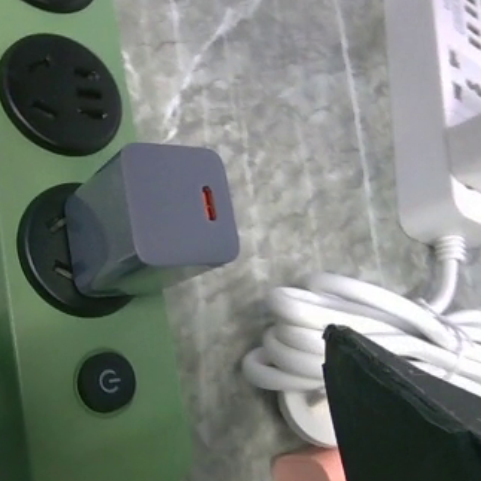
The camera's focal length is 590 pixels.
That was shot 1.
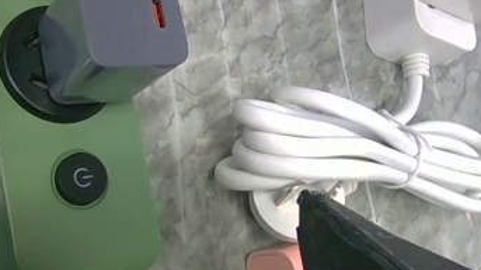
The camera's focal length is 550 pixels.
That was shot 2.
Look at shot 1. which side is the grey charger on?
left

